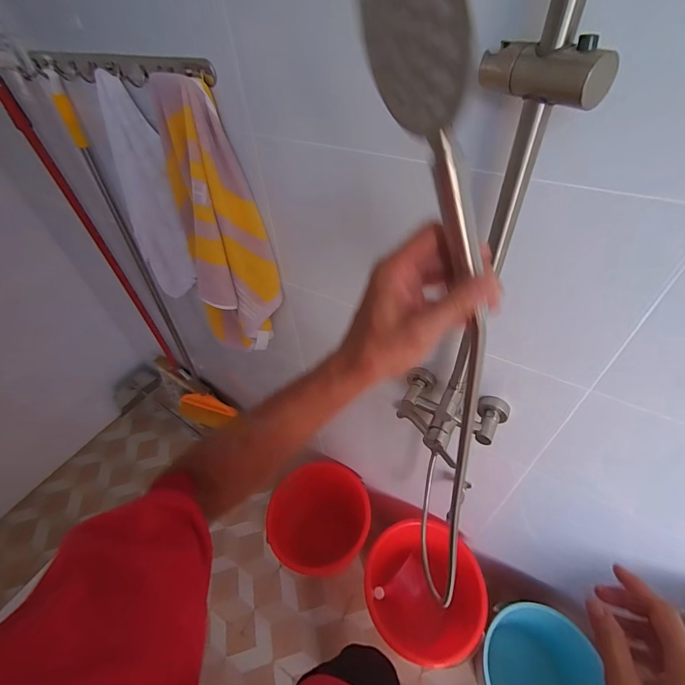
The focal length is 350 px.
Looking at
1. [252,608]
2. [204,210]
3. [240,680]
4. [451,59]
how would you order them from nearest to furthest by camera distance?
[451,59]
[204,210]
[240,680]
[252,608]

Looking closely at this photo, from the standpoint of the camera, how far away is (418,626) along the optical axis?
120.4cm

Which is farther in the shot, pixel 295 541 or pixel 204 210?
pixel 295 541

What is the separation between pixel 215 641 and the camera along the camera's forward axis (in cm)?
125.9

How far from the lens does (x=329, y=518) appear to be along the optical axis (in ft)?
4.550

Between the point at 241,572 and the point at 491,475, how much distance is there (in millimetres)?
1038

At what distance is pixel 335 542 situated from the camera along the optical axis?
4.544 feet

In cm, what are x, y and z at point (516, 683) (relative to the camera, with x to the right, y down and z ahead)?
(44.7, 87.0, 93.6)

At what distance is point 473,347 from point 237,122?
50.7 centimetres

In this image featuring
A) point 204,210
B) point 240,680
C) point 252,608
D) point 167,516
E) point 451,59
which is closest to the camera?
point 451,59

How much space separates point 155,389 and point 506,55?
197.0 centimetres

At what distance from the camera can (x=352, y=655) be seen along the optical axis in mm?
803

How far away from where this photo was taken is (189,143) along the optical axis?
534 mm

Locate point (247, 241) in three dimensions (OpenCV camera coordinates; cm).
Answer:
(-18.2, -19.8, 67.3)

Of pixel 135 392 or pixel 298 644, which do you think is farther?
pixel 135 392

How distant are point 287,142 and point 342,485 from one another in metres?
1.257

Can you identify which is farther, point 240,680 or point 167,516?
point 240,680

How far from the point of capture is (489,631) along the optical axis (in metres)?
1.010

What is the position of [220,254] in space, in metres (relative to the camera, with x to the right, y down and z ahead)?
(-0.226, -0.166, 0.653)

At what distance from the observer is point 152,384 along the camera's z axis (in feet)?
6.010

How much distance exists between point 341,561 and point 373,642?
0.822 ft

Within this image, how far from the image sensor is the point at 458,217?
0.755 feet

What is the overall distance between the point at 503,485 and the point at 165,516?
1.006 m
